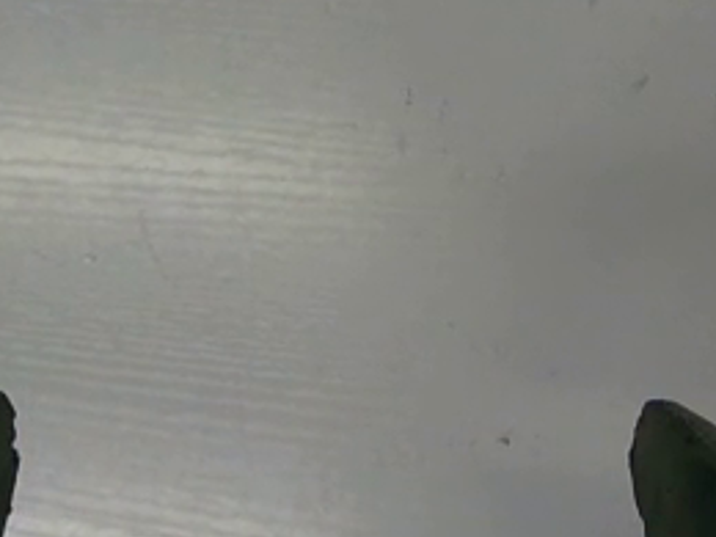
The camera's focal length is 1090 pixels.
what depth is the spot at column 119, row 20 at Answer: 31.6cm.
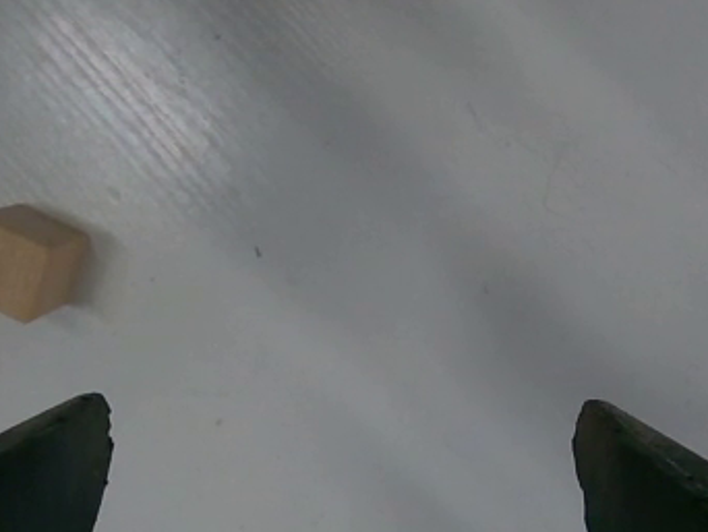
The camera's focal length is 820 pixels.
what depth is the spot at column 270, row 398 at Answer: 30.7cm.
